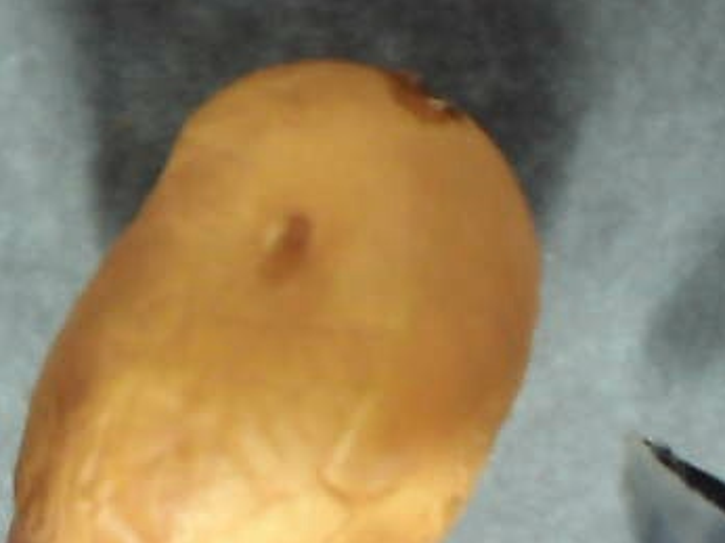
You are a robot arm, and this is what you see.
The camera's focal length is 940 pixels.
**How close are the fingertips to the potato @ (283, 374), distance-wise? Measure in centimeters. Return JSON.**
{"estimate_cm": 3.7}

